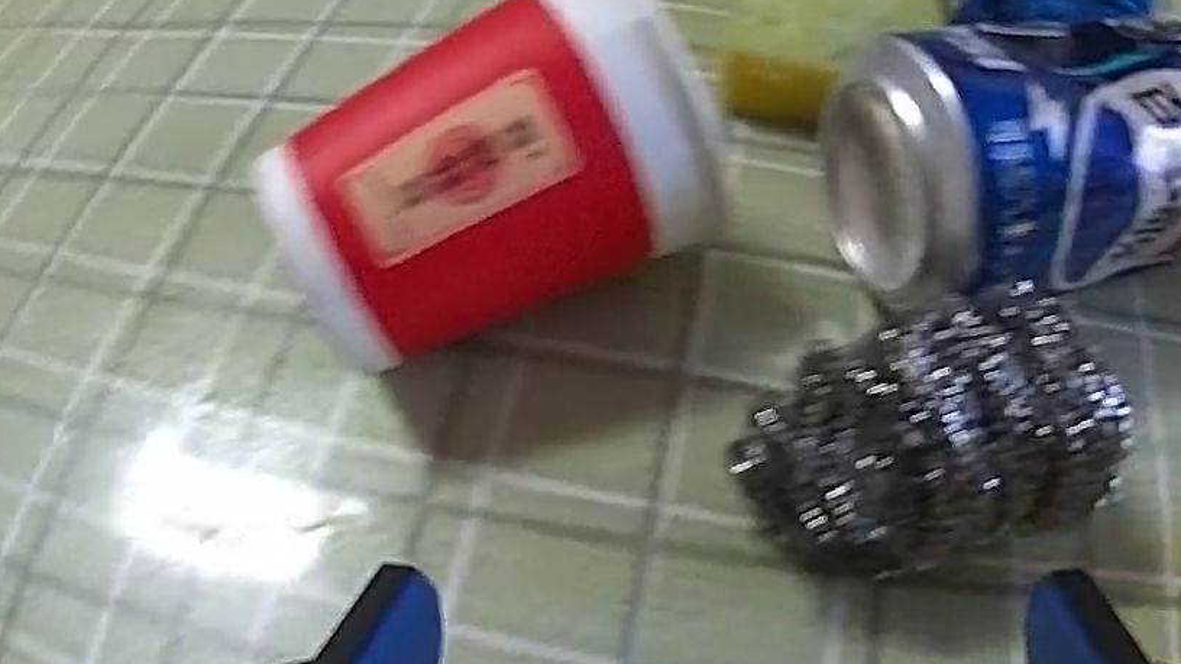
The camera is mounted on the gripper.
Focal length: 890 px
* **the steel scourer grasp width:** 4.3 cm
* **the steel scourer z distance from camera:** 13.8 cm
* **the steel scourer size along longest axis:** 6.7 cm
